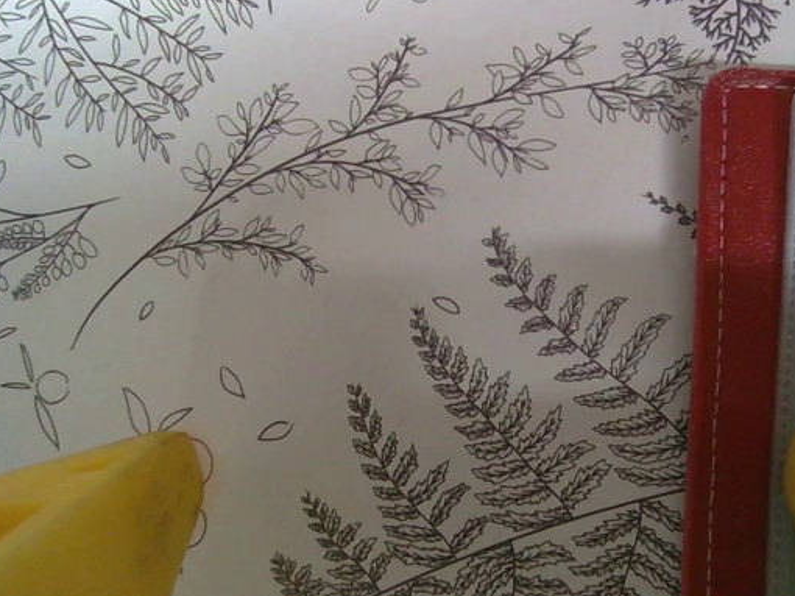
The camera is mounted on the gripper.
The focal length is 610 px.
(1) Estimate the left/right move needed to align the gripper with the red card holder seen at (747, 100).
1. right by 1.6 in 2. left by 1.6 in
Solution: 1. right by 1.6 in
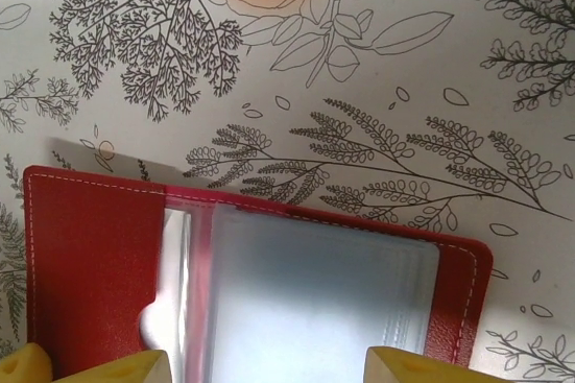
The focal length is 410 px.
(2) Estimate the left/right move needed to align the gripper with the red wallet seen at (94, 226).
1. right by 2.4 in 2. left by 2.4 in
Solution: 2. left by 2.4 in
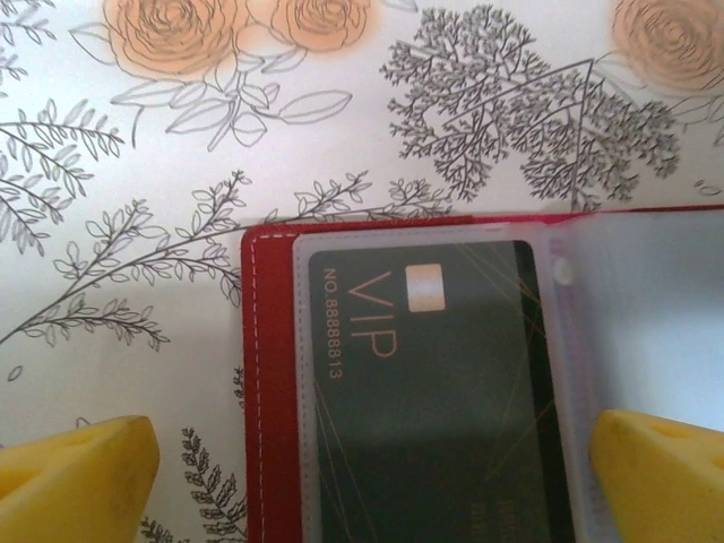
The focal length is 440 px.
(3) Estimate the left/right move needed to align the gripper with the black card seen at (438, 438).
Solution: Right by 0.6 in.
